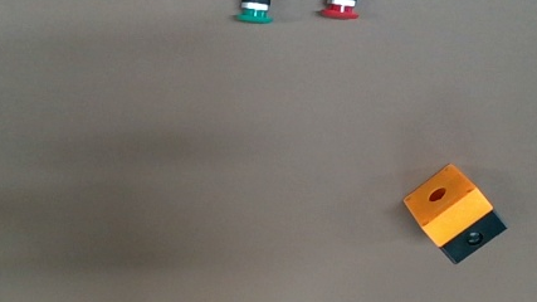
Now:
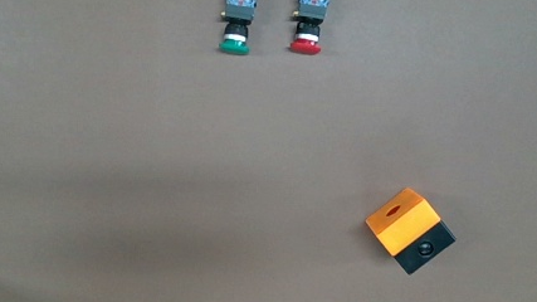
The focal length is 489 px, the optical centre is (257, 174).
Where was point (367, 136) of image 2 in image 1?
[409, 110]
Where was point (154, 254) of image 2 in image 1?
[174, 245]
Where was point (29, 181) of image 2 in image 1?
[28, 177]
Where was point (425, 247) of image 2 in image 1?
[474, 236]
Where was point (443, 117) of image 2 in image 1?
[495, 86]
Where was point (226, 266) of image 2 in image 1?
[254, 252]
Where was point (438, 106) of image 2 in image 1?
[491, 73]
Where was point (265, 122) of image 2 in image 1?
[293, 100]
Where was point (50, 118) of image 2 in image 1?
[43, 107]
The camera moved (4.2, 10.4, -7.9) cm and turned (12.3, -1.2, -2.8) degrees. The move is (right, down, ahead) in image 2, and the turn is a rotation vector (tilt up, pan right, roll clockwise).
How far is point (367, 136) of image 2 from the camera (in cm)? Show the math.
Match in image 1: (409, 110)
Lens distortion: small
With the camera's turn undone = (409, 110) rotated by (-12.3, 1.2, 2.8) degrees = (420, 223)
Shift in y = 223 − 136 = 87 px
Pixels from centre = 223 − 174 = 49 px
Depth = (focal length × move down − pixels from centre × move ahead) / shift = (489 × 10.4 − 49 × (-7.9)) / 87 = (5085.6 − (-387.1)) / 87 = 5472.7 / 87 = 62.9 cm
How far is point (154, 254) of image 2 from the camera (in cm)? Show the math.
Match in image 1: (174, 245)
Lens distortion: small
With the camera's turn undone = (174, 245) rotated by (-12.3, 1.2, 2.8) degrees = (174, 353)
Shift in y = 353 − 254 = 99 px
Pixels from centre = 353 − 174 = 179 px
Depth = (focal length × move down − pixels from centre × move ahead) / shift = (489 × 10.4 − 179 × (-7.9)) / 99 = (5085.6 − (-1414.1)) / 99 = 6499.7 / 99 = 65.7 cm
